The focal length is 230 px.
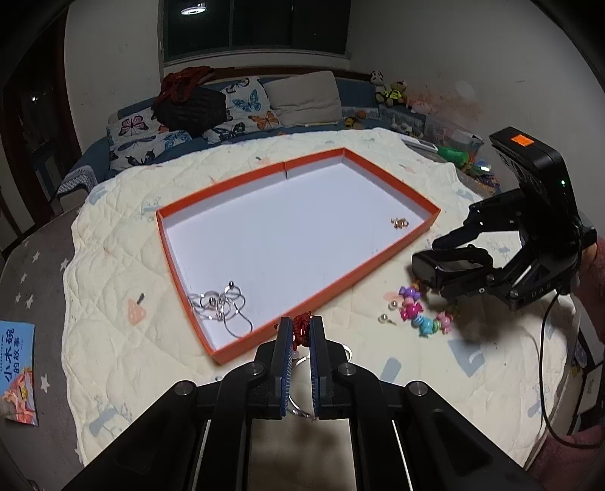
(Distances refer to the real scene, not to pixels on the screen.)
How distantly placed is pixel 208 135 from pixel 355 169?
130.4cm

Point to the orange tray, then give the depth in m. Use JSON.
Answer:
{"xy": [242, 346], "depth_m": 0.157}

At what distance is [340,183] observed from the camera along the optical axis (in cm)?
32.2

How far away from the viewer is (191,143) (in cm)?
117.7

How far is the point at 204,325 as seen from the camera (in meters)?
0.18

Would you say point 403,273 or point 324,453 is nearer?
point 324,453

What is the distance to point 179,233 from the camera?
244 mm

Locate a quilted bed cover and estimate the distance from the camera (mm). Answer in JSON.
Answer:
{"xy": [114, 264], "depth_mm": 203}

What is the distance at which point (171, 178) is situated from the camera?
0.31 m

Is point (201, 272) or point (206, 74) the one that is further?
point (206, 74)

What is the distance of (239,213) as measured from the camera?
0.880 ft

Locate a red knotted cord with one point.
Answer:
[301,329]

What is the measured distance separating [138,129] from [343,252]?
5.322 feet

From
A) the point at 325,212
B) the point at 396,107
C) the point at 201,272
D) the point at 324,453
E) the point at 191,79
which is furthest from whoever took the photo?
the point at 396,107

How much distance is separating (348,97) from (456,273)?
2081mm

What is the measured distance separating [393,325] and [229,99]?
1653 mm

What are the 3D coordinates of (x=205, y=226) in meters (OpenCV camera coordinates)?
(-0.114, -0.042, 0.253)

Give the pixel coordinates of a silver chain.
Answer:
[223, 306]

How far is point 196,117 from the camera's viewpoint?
115.2cm

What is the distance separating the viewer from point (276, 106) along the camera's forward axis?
4.709ft

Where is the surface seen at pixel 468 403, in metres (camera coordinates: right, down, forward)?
(0.145, 0.123, 0.136)
